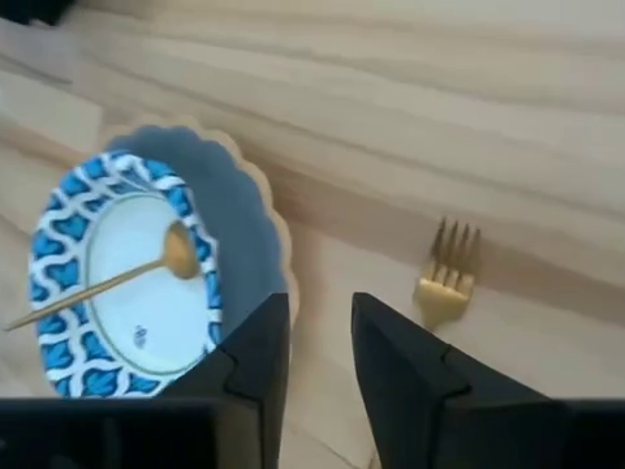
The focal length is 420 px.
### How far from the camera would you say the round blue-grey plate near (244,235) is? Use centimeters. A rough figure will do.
25 centimeters

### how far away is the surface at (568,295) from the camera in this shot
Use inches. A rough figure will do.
7 inches

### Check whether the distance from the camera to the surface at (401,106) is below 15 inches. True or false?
True

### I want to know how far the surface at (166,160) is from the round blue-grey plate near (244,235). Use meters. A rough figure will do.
0.08 meters

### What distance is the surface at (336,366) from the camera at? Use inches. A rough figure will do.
9 inches

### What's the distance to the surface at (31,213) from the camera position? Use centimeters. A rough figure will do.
38 centimeters

